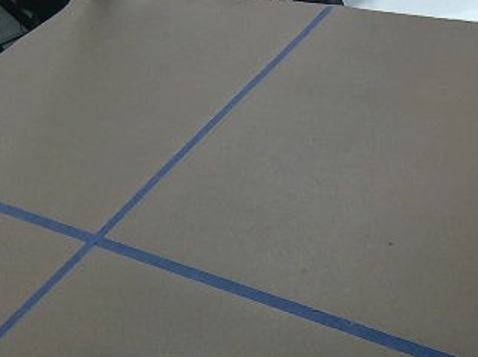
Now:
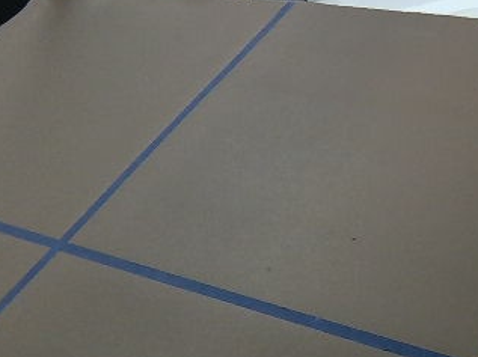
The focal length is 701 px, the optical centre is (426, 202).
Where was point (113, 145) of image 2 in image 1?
[151, 143]
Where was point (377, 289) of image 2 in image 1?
[413, 296]
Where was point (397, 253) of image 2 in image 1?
[434, 260]
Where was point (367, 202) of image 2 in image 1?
[404, 208]
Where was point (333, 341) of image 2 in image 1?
[368, 347]
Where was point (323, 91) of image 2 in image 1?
[361, 95]
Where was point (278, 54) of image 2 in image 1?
[316, 58]
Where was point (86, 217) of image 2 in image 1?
[122, 214]
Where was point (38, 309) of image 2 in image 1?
[72, 304]
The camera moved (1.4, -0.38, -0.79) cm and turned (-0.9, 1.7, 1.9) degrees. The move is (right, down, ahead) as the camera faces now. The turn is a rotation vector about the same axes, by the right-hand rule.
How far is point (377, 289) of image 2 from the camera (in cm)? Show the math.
Match in image 1: (413, 296)
Lens distortion: small
With the camera's turn undone = (413, 296) rotated by (0.9, -1.7, -1.9) degrees = (395, 286)
Disparity in x = 395 - 377 = 18 px
Pixels from centre = 395 - 426 = -31 px
Depth = (focal length * move right - pixels from centre * move ahead) / disparity = (701 * 1.4 - (-31) * (-0.79)) / 18 = (981.4 - 24.49) / 18 = 956.91 / 18 = 53.2 cm
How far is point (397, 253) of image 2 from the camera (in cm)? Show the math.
Match in image 1: (434, 260)
Lens distortion: small
With the camera's turn undone = (434, 260) rotated by (0.9, -1.7, -1.9) degrees = (415, 249)
Disparity in x = 415 - 397 = 18 px
Pixels from centre = 415 - 426 = -11 px
Depth = (focal length * move right - pixels from centre * move ahead) / disparity = (701 * 1.4 - (-11) * (-0.79)) / 18 = (981.4 - 8.69) / 18 = 972.71 / 18 = 54.0 cm
